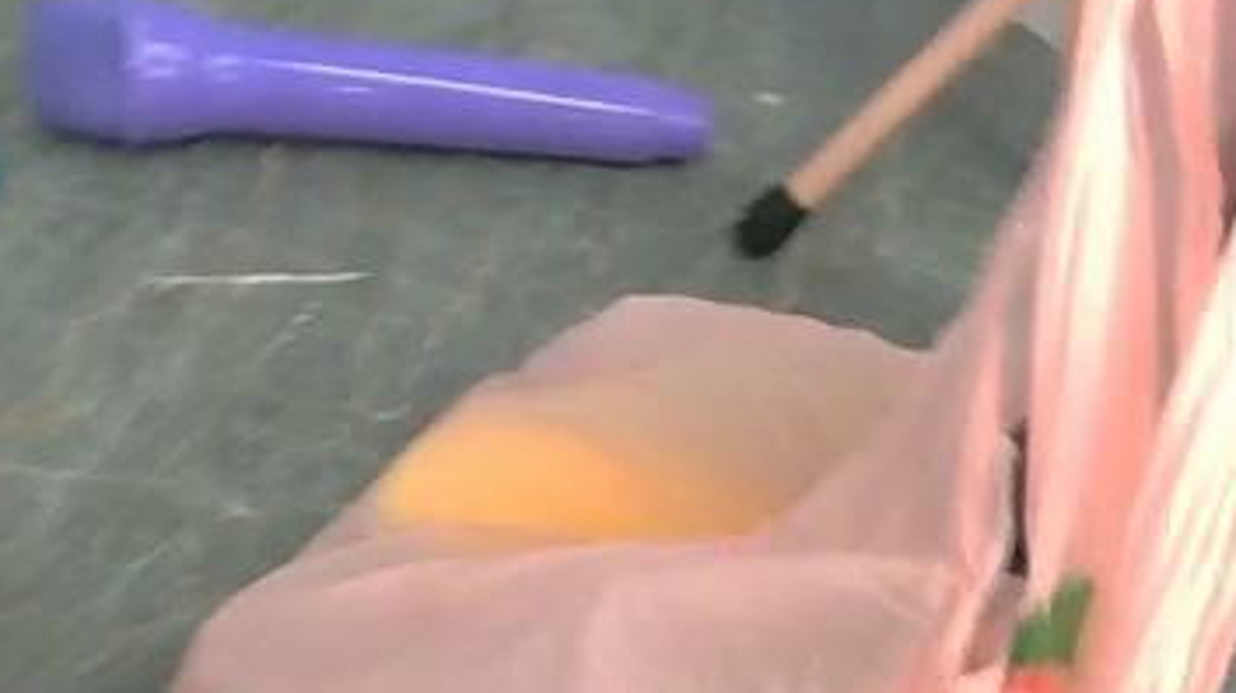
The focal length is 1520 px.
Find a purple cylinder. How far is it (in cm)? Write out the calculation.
Position in the image: (145, 71)
Edge pixels: (23, 50), (683, 160)
Apparent span = √((683 - 23)² + (160 - 50)²) = 669 px
Actual span ≈ 22.5 cm
Distance = focal length × actual span / apparent span = 1520 × 22.5 / 669 = 51.1 cm
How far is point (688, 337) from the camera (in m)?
0.399
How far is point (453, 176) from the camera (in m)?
0.541
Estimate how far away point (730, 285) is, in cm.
55.5
